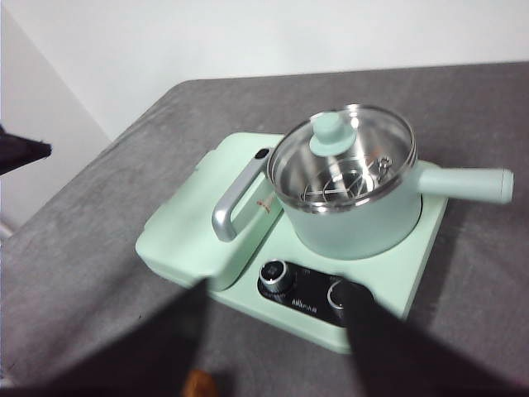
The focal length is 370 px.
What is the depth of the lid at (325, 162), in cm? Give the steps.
Actual span: about 15.2 cm
Edge pixels: (272, 181), (412, 134)
Span in pixels = sqrt((412 - 272)^2 + (181 - 134)^2) = 148 px
Distance from the camera = focal length * actual span / span in pixels = 370 * 15.2 / 148 = 38.0 cm
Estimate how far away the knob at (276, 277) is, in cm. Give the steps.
Actual span: about 3.6 cm
Edge pixels: (268, 262), (283, 290)
Span in pixels = sqrt((283 - 268)^2 + (290 - 262)^2) = 32 px
Distance from the camera = focal length * actual span / span in pixels = 370 * 3.6 / 32 = 41.6 cm
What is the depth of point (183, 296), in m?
0.105
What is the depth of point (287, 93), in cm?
83.0
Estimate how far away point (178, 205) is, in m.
0.534
